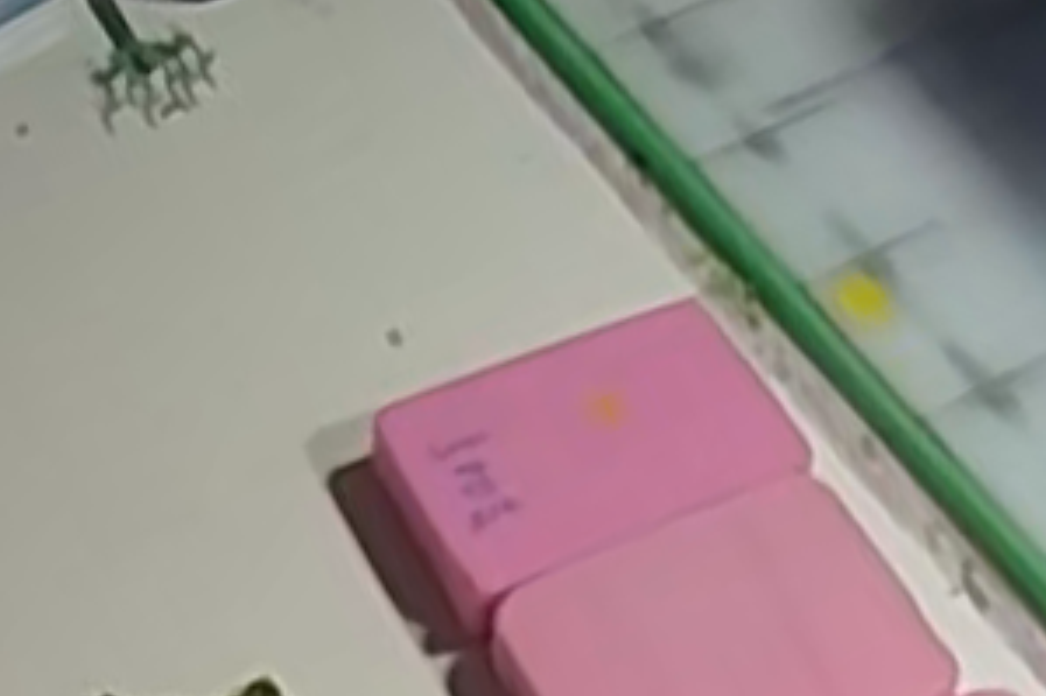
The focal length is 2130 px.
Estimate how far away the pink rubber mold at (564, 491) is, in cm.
39.3
